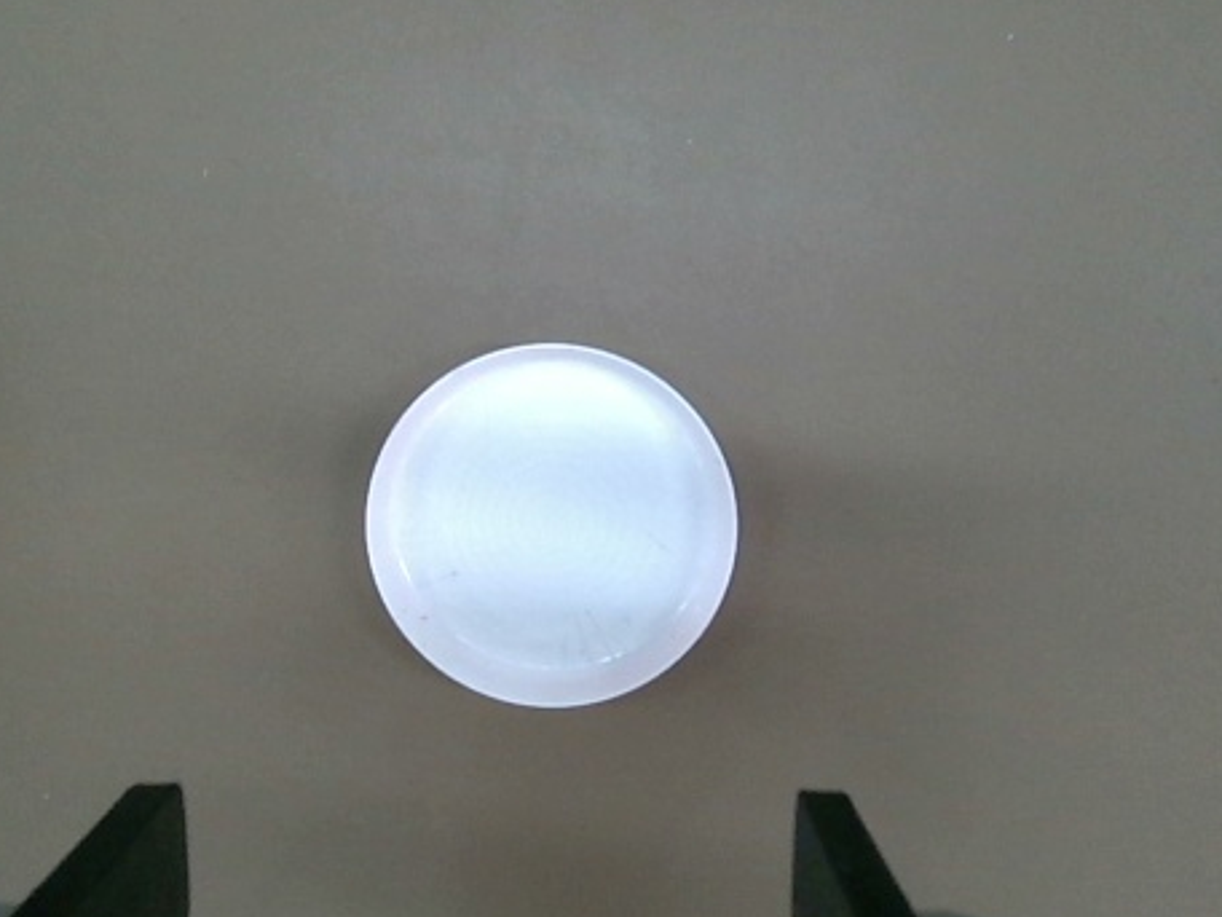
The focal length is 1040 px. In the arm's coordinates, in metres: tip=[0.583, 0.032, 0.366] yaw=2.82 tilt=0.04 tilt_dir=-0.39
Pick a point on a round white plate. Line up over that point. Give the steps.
Round white plate: at (553, 494)
Spot straight below the gripper: (572, 475)
Error right in the image ≈ -0.010 m
Error up in the image ≈ -0.010 m
Image right, in the arm's axes = (cos(yaw), sin(yaw)) = (cos(2.82), sin(2.82)) = (-0.949, 0.316)
Image up, in the arm's axes = (-sin(yaw), cos(yaw)) = (-0.316, -0.949)
Move = error right × image right + error up × image up = -0.010 × (-0.949, 0.316) + (-0.010) × (-0.316, -0.949) = (0.013, 0.006) m
Goal = tip + move = (0.583, 0.032) + (0.013, 0.006) = (0.596, 0.038) m
Length of the move = √(0.013² + 0.006²) = 0.014 m
Lined up already (within 0.02 m)? 0.014 < 0.02, so yes
